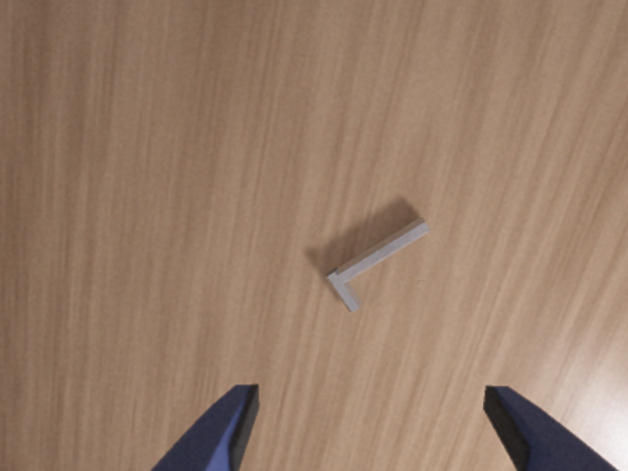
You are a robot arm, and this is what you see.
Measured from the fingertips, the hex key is 115mm away.
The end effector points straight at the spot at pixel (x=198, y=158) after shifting 86mm left and 65mm up.
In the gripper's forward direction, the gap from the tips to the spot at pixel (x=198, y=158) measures 125mm.
